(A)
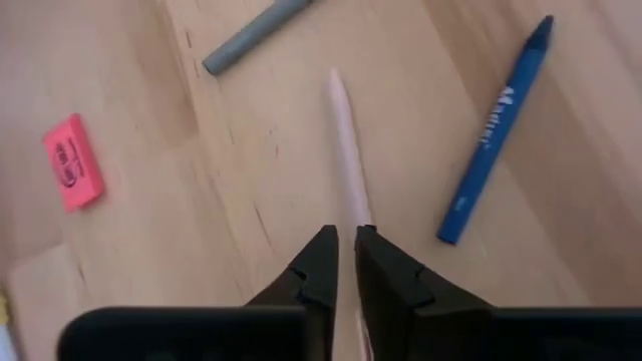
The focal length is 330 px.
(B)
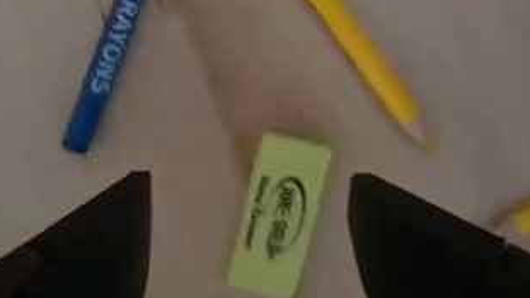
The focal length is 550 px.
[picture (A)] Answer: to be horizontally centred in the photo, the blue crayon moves left.
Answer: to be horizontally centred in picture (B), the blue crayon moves right.
